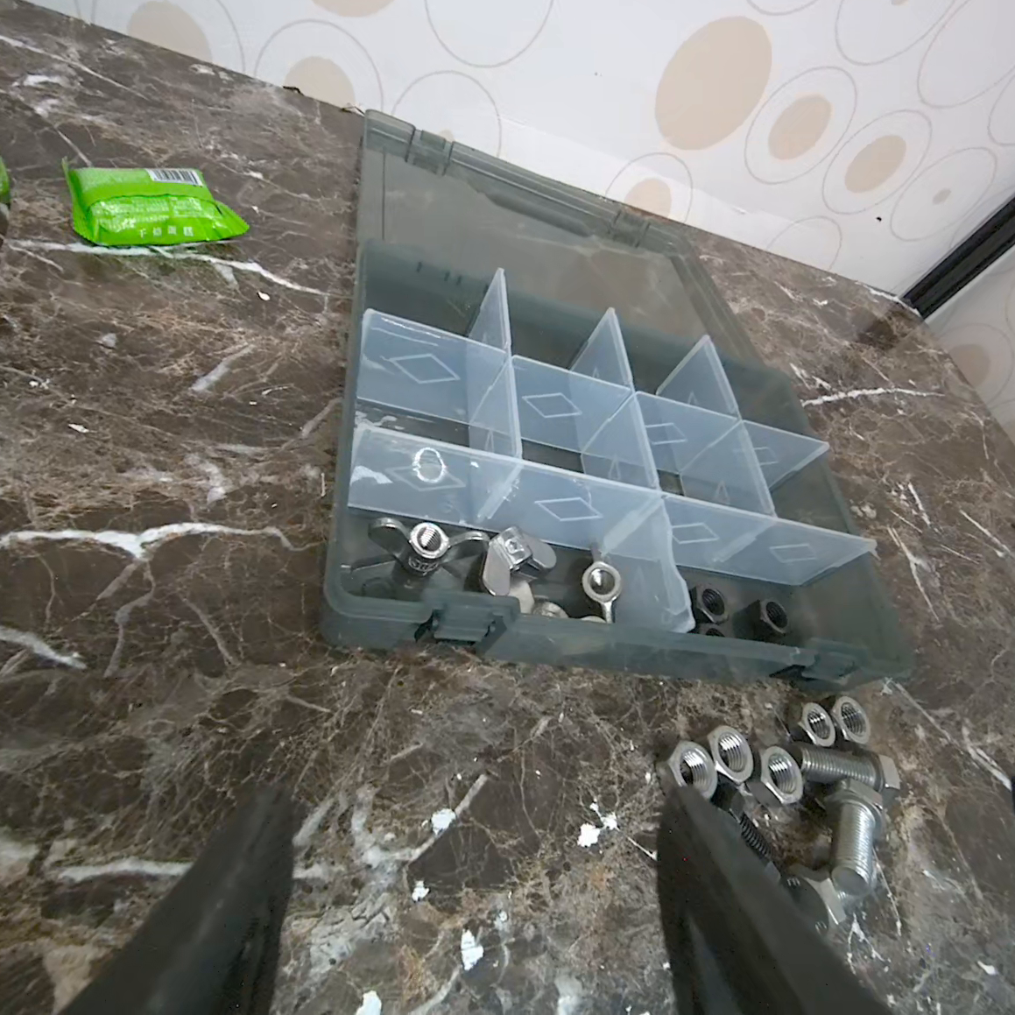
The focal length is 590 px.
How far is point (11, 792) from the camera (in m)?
0.18
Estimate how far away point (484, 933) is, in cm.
21.2
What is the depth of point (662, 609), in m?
0.26
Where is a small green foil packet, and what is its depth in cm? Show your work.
Pixel: (131, 207)
Endpoints: (152, 245), (157, 168)
Span in the image = √((157 − 152)² + (245 − 168)²) = 77 px
Actual span ≈ 4.0 cm
Distance = focal length × actual span / span in the image = 590 × 4.0 / 77 = 30.6 cm
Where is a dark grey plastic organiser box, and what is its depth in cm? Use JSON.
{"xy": [563, 396], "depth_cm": 31.6}
